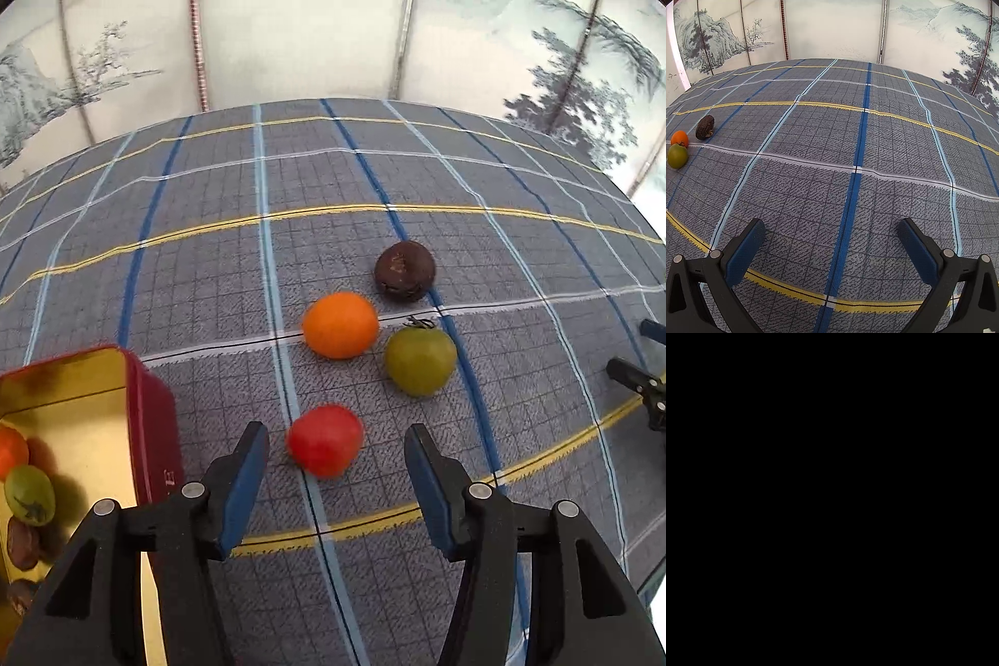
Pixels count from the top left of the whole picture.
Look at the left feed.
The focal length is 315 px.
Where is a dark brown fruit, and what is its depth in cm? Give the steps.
Pixel: (405, 270)
Opposite edges: (382, 252), (427, 290)
Span in the image = √((427 - 382)² + (290 - 252)²) = 59 px
True span ≈ 3.7 cm
Depth = focal length × true span / span in the image = 315 × 3.7 / 59 = 19.8 cm
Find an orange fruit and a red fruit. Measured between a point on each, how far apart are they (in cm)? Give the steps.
Orange fruit: pixel (341, 324), depth ≈ 15.5 cm
Red fruit: pixel (324, 447), depth ≈ 12.6 cm
Difference across the image ≈ 5.3 cm
Depth difference = 15.5 - 12.6 = 2.9 cm
Total distance = √(difference across the image² + depth difference²) = √(5.3² + 2.9²) = 6.0 cm
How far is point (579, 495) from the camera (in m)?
0.140
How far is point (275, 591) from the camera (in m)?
0.115
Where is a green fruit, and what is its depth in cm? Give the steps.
Pixel: (419, 362)
Opposite edges: (394, 333), (446, 383)
Span in the image = √((446 - 394)² + (383 - 333)²) = 72 px
True span ≈ 3.7 cm
Depth = focal length × true span / span in the image = 315 × 3.7 / 72 = 16.2 cm
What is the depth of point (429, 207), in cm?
25.2
